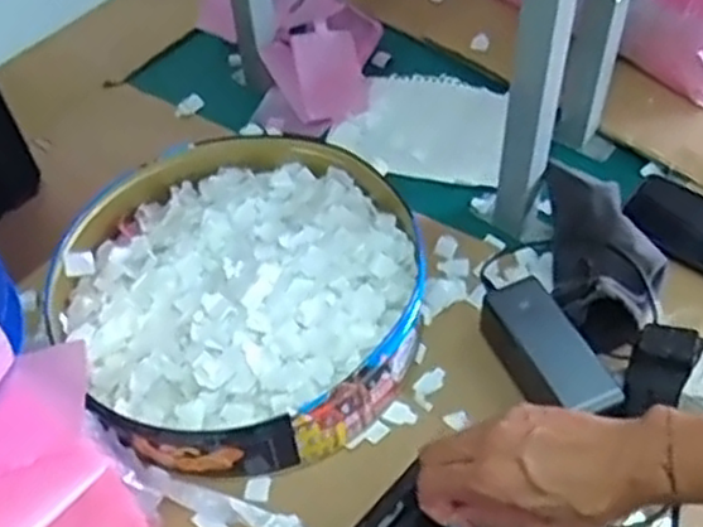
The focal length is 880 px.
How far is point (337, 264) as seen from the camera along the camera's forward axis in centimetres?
72.8

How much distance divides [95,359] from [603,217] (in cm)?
43.4

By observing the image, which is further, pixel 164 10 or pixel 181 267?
pixel 164 10

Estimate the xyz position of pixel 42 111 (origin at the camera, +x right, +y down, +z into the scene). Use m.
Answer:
(-0.315, -0.155, 0.887)

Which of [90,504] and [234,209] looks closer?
[90,504]

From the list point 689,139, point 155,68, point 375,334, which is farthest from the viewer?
point 155,68

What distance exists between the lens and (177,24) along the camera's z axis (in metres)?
0.945

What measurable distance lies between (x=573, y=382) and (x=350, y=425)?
0.557 feet

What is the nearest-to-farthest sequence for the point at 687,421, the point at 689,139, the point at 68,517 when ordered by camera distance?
the point at 687,421 → the point at 68,517 → the point at 689,139

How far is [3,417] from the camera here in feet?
1.811

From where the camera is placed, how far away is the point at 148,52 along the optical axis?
0.962 m

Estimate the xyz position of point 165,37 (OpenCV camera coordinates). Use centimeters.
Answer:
(-20.2, -24.6, 95.0)

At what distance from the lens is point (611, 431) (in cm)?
49.3

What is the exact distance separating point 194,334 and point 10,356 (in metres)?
0.162

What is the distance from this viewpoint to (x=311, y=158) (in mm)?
798

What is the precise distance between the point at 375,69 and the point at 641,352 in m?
0.460

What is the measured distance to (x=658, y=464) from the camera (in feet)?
1.553

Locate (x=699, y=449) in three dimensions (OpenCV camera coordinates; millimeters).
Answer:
(181, 97, 462)

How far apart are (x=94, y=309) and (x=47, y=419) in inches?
7.58

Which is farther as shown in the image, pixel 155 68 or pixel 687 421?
pixel 155 68

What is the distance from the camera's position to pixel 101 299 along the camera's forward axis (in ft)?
2.410

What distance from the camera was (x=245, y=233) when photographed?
75.3 cm

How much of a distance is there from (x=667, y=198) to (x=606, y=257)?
0.125 metres
